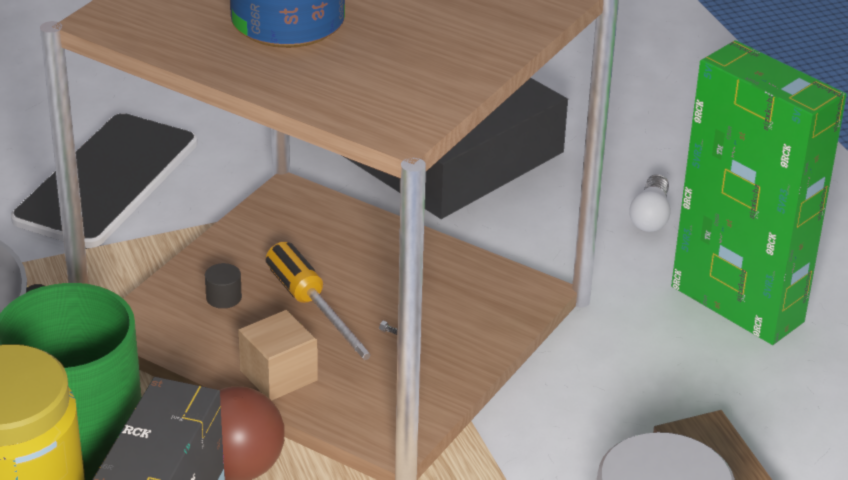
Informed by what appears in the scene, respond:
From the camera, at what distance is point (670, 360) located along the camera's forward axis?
1266 millimetres

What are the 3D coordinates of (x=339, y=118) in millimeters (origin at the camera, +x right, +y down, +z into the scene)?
(-46, -66, 1049)

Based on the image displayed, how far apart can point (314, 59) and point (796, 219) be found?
0.33m

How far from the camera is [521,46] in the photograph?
111.2 cm

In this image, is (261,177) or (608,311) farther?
(261,177)

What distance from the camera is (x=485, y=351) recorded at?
124.7 cm

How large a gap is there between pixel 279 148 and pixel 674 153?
0.30m

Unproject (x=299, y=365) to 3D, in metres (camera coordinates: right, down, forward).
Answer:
(-0.077, 0.078, 1.202)

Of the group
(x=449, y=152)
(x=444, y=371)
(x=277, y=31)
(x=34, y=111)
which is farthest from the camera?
(x=34, y=111)

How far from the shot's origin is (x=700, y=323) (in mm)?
1297

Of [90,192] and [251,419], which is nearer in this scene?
[251,419]

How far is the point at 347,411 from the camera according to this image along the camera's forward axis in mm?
1199

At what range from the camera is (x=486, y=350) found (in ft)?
4.09

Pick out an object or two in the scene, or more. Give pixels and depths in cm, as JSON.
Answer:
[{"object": "bulb", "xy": [651, 205], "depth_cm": 135.9}, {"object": "phone", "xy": [109, 177], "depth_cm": 140.1}]

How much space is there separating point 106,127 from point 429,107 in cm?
46.0

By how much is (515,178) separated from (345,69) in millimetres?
357

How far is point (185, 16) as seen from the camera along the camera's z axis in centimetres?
113.0

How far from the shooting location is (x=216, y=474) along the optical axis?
3.611 feet
